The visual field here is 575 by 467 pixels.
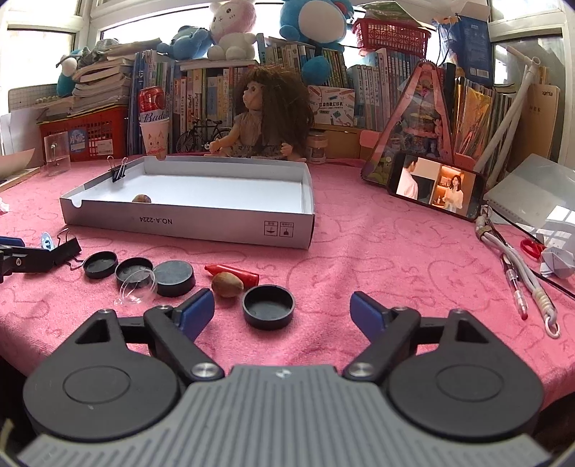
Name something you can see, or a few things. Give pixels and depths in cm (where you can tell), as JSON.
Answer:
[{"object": "phone", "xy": [435, 189], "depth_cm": 38.2}, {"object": "pen", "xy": [515, 291]}, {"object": "black cap", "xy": [268, 306], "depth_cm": 16.9}, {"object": "red crayon", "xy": [232, 271], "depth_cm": 19.2}]

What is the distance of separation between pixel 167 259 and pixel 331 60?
636 millimetres

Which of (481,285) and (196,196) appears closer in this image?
(481,285)

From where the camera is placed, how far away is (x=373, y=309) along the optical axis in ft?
0.354

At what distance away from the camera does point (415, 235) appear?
29.2 cm

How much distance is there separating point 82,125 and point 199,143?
1.277 feet

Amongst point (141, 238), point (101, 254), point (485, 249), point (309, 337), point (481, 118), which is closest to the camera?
point (309, 337)

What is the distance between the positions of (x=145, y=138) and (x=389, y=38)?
679 millimetres

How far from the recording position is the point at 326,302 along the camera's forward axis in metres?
0.183

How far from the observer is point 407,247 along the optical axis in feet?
0.861

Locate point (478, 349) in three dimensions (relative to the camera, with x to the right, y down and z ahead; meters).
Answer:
(0.054, 0.033, 0.054)

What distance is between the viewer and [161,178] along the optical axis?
420mm

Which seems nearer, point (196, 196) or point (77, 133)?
point (196, 196)

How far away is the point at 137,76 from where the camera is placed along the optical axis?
0.549m

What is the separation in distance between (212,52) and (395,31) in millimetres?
494

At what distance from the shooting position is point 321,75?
573 mm

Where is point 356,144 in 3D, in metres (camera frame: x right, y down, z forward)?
(0.177, -0.207, 0.615)

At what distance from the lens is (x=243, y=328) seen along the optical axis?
156 millimetres
